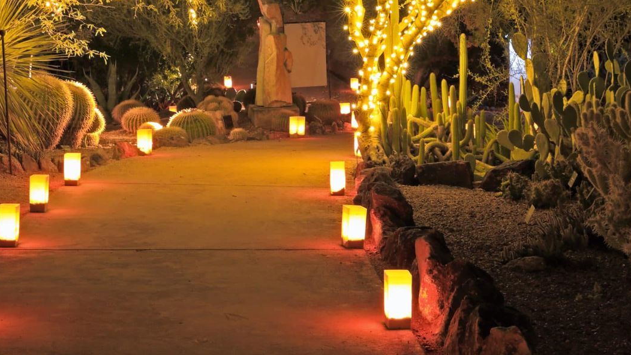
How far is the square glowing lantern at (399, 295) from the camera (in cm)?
611.3
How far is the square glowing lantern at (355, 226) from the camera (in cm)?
822.7
